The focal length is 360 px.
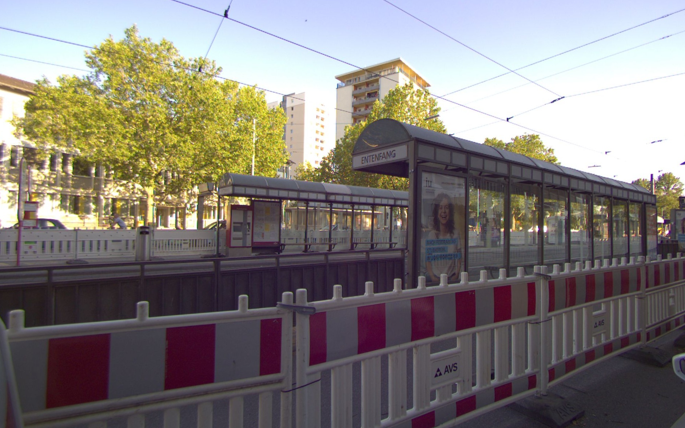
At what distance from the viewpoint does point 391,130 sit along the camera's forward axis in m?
6.02

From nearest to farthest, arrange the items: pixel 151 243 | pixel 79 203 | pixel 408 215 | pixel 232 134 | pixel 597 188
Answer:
pixel 408 215 → pixel 597 188 → pixel 151 243 → pixel 232 134 → pixel 79 203

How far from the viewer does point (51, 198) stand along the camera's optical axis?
109 feet

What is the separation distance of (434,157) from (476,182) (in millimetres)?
3975

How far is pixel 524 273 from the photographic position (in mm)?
9821

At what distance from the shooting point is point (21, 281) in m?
8.30

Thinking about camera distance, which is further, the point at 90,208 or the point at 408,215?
the point at 90,208

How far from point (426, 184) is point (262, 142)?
34.3 meters

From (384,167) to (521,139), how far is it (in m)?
63.8

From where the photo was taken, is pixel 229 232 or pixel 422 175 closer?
pixel 422 175

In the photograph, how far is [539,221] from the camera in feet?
26.3

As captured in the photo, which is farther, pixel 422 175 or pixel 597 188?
pixel 597 188

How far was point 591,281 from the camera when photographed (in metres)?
3.53

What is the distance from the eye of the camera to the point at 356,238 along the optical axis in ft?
59.9

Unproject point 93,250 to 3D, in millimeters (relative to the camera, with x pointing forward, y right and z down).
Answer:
(11722, -8137, 1153)

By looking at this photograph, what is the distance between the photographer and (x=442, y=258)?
19.8 ft

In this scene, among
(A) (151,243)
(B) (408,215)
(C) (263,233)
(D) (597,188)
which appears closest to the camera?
(B) (408,215)

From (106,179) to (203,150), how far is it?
10487mm

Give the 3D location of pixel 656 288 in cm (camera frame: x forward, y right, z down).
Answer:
(455, 400, 91)

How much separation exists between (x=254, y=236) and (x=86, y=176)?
3056cm

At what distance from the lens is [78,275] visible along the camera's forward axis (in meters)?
9.25

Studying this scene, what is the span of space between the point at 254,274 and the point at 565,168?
28.5ft

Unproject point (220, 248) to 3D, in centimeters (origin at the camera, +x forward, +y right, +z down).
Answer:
(1411, -481, 129)
